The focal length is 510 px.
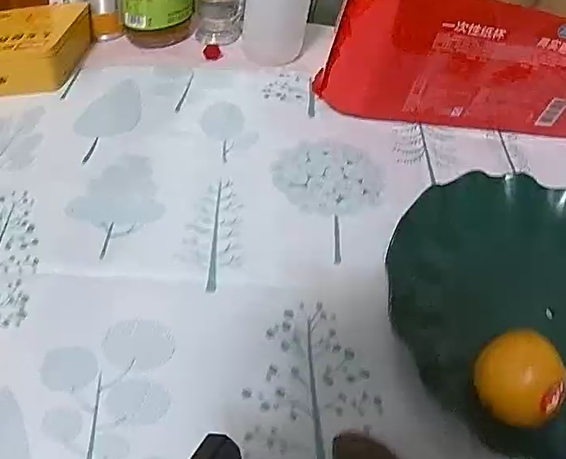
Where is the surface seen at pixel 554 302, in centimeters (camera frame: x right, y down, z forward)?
(19.2, 4.9, 31.9)

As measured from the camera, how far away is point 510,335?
0.253 meters

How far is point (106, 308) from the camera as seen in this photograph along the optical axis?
0.980ft

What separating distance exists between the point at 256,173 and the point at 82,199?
0.134 meters

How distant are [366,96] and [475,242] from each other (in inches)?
6.22

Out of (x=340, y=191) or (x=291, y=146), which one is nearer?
(x=340, y=191)

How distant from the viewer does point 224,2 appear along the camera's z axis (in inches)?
18.65

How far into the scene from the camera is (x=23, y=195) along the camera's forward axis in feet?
1.170

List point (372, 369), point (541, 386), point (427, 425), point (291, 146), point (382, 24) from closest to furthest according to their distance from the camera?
point (541, 386) < point (427, 425) < point (372, 369) < point (382, 24) < point (291, 146)

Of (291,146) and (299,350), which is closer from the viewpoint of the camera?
(299,350)

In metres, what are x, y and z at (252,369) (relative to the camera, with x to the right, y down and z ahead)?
(-0.019, 0.079, 0.280)

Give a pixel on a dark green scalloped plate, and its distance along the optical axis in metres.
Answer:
(468, 248), 0.342 metres

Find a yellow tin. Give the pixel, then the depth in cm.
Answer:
[1,56], 41.2 cm

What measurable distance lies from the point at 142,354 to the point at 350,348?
12.4cm

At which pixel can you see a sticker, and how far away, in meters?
(553, 397), 0.230 meters

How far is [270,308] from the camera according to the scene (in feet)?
1.009

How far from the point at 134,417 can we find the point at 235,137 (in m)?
0.237

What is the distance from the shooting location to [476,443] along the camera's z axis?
256 mm

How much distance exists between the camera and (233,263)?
0.328 meters

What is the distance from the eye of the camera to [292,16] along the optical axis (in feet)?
1.494
